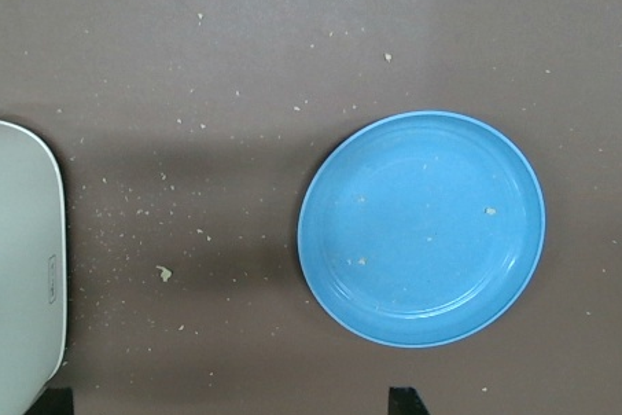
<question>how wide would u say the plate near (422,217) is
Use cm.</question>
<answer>Approximately 19.9 centimetres.</answer>
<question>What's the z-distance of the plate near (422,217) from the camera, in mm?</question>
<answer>The plate near (422,217) sits about 441 millimetres away.</answer>
